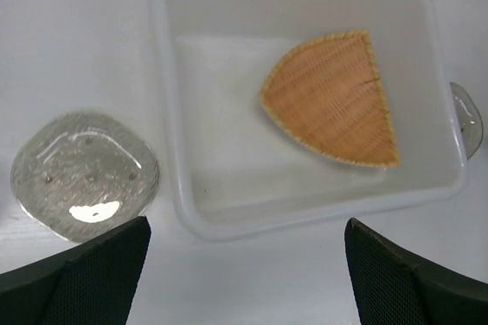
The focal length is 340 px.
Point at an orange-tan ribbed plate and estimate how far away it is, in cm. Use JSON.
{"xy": [337, 95], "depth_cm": 52.7}
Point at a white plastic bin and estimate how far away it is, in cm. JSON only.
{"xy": [241, 225], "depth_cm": 33.3}
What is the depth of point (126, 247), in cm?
12.3
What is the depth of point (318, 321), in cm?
48.3
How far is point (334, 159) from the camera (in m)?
0.48
